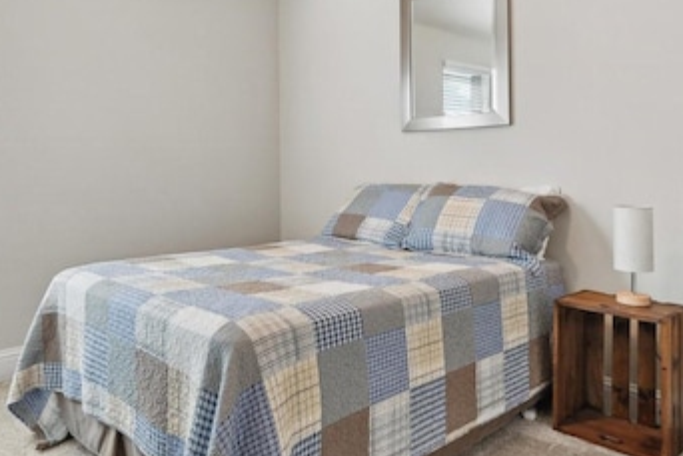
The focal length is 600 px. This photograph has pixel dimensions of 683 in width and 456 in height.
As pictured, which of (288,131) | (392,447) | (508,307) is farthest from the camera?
(288,131)

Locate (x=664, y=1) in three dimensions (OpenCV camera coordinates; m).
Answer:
(1.34, -0.95, 2.49)

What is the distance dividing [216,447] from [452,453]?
1.06 metres

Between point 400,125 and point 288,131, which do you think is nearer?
point 400,125

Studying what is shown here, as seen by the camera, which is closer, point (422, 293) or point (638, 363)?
point (422, 293)

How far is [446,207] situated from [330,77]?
4.66 ft

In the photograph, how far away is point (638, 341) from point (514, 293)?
54cm

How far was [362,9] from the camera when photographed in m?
3.64

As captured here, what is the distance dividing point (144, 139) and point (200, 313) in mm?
2129

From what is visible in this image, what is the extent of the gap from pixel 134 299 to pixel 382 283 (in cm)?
84

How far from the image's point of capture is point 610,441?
2.45 metres

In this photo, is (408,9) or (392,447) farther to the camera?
(408,9)

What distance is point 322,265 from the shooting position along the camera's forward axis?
2.52m

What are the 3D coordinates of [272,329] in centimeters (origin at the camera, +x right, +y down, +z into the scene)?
(-19, 26, 164)

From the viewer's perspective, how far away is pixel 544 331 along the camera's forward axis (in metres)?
2.63

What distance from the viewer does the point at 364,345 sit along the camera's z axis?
1.86 meters

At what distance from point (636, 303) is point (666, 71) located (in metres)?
0.96

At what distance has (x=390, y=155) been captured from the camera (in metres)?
3.59

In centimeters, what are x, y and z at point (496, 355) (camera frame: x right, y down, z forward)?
(57, 46, 236)

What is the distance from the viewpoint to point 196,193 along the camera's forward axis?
384 centimetres

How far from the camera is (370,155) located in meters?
3.70

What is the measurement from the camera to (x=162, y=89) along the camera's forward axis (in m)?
3.58

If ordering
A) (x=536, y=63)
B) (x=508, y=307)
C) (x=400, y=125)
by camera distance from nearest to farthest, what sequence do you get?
1. (x=508, y=307)
2. (x=536, y=63)
3. (x=400, y=125)
